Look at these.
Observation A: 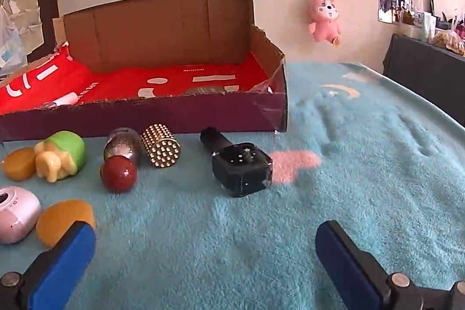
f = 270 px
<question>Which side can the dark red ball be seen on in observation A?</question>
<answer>left</answer>
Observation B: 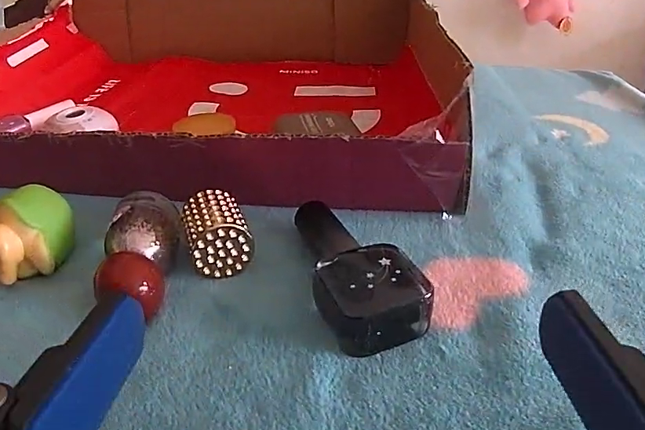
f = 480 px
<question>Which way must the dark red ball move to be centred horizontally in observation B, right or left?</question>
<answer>right</answer>
